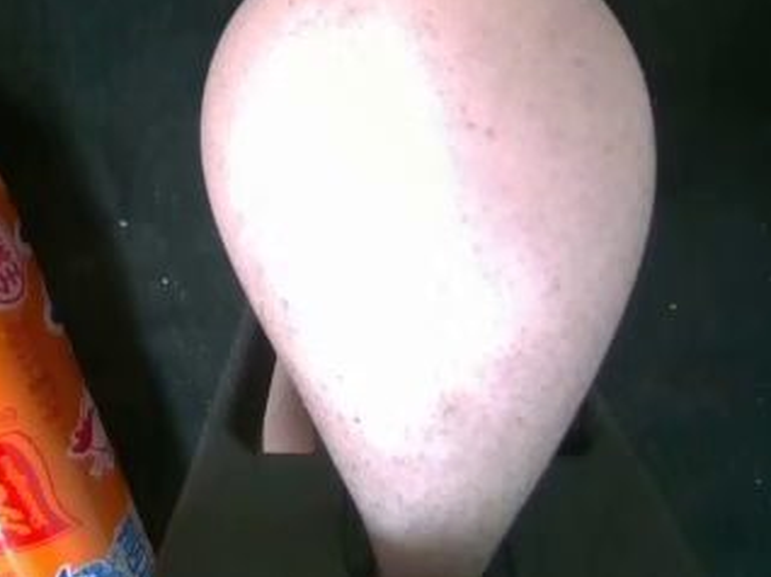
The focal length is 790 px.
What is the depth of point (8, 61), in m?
0.11
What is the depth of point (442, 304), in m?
0.07
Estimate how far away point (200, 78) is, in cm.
11.1
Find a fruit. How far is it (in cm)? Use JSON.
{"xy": [430, 258], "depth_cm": 7.2}
